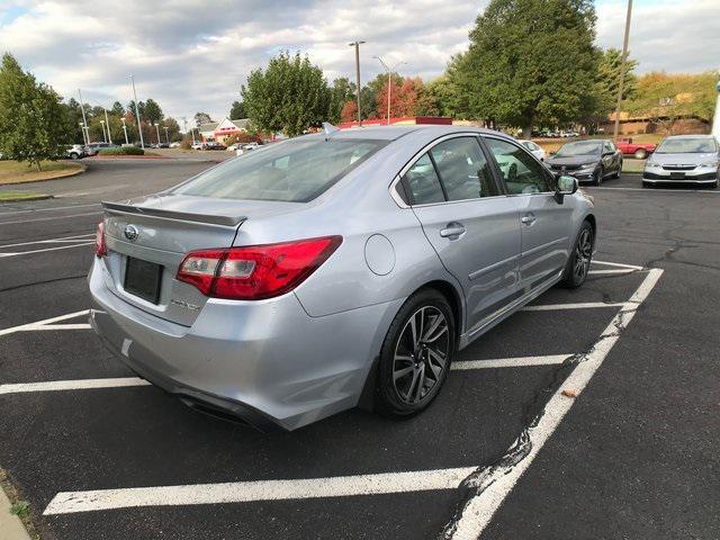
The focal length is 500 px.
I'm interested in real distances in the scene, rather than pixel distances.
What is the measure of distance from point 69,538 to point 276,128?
1409 inches

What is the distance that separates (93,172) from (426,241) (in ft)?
109

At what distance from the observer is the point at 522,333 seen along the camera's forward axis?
411cm

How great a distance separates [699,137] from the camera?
15.5 metres

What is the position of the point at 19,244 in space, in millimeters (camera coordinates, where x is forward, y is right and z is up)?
(8562, -5798, 431)

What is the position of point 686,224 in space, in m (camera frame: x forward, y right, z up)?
(9.12, 5.93, 0.83)

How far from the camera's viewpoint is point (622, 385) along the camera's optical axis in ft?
10.6

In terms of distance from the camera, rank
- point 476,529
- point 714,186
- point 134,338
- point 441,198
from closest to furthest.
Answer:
point 476,529 → point 134,338 → point 441,198 → point 714,186

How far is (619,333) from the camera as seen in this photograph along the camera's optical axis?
4.08 metres

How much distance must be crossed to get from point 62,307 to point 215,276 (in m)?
3.71

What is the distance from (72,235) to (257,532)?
29.3ft

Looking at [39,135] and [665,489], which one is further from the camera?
[39,135]

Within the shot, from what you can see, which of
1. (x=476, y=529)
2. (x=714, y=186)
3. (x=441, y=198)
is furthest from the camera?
(x=714, y=186)

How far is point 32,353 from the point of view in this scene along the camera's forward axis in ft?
12.8

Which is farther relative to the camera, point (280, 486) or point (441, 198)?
point (441, 198)

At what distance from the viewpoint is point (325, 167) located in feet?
9.45

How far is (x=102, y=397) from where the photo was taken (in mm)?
3199

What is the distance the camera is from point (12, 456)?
2648mm

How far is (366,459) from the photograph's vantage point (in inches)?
101

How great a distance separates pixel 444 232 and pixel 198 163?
37630 mm

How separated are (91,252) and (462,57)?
46072 mm

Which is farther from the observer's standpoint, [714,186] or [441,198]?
[714,186]

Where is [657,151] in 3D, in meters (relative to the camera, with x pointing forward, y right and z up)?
(15.78, 9.34, 3.73)
